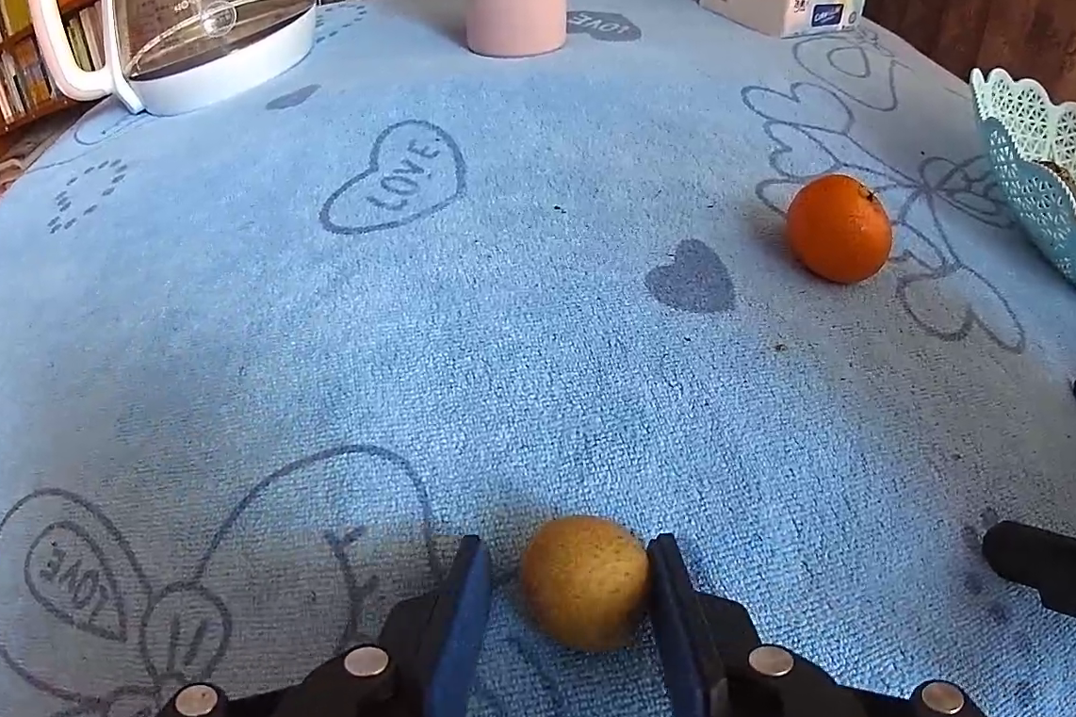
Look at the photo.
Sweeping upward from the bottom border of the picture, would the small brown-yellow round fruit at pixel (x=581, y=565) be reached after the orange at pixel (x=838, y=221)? No.
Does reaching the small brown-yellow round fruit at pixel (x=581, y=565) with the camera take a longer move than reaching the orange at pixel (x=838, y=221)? No.
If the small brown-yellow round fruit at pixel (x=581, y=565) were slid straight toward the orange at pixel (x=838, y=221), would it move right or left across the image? Right.
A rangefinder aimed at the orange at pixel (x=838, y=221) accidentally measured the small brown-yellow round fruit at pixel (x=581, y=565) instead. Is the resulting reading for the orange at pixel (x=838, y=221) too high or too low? Too low.
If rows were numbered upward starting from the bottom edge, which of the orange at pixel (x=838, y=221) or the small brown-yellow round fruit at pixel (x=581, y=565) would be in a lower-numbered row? The small brown-yellow round fruit.
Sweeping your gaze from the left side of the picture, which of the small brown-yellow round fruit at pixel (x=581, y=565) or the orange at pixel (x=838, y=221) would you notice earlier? The small brown-yellow round fruit.
